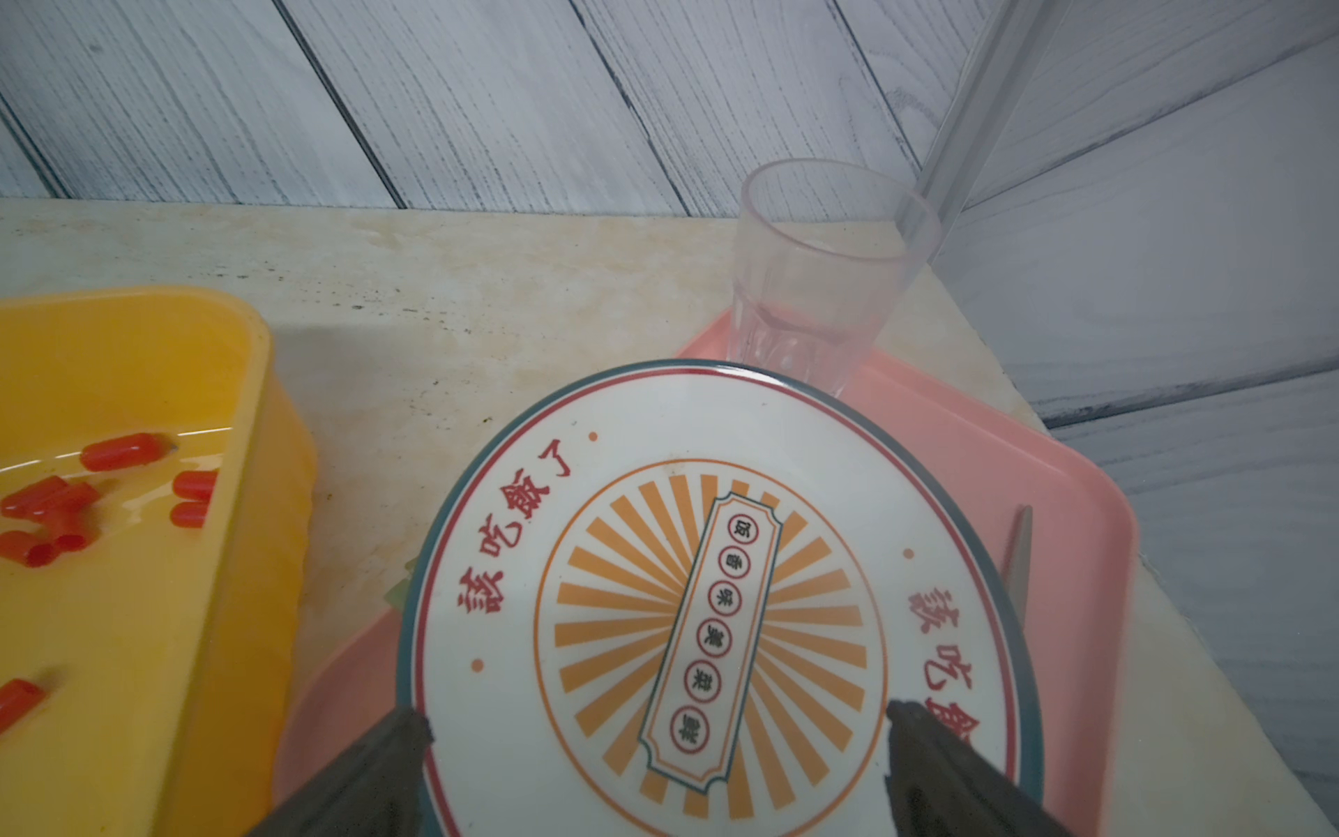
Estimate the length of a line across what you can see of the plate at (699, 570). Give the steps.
Real span ≈ 20.0 cm
Edge pixels: (409, 596), (1005, 600)
Apparent span = sqrt((1005 - 409)^2 + (600 - 596)^2) = 596 px
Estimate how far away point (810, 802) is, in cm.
13.9
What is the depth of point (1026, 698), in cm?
14.7
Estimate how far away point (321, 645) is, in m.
0.168
